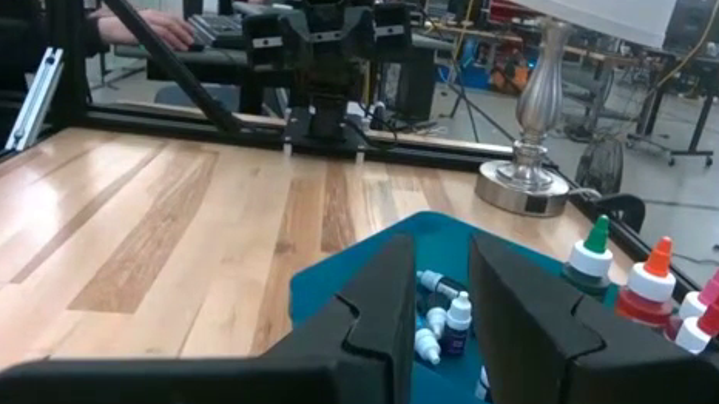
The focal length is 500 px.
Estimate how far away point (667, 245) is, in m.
0.327
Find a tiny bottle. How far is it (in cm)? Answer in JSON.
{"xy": [459, 315], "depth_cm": 36.0}
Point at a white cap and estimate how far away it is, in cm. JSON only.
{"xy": [593, 262], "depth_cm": 34.4}
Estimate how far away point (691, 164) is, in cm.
445.9
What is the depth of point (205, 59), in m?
1.073
